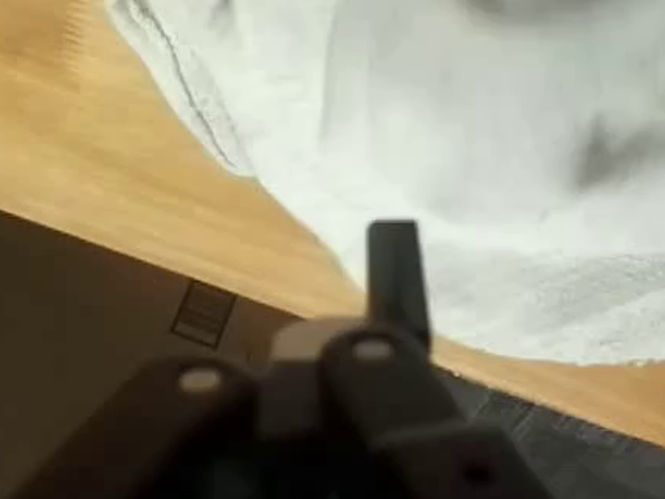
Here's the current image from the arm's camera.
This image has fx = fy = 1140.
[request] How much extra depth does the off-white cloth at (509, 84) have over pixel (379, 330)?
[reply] Something like 12.5 cm.
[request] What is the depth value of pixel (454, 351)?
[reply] 40.2 cm or so.
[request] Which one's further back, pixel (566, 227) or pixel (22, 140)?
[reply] It's pixel (22, 140).
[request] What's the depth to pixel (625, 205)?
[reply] Depth: 28.2 cm.
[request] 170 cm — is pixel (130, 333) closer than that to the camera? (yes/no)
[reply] Yes.
